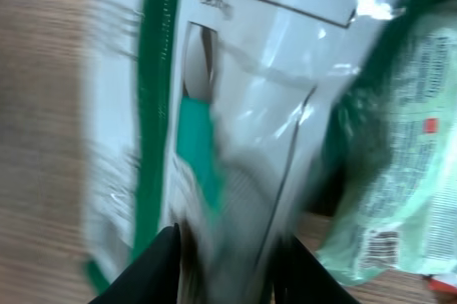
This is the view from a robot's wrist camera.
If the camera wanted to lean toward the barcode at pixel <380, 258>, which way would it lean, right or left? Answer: Right
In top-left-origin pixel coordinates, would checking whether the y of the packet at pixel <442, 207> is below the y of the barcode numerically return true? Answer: Yes
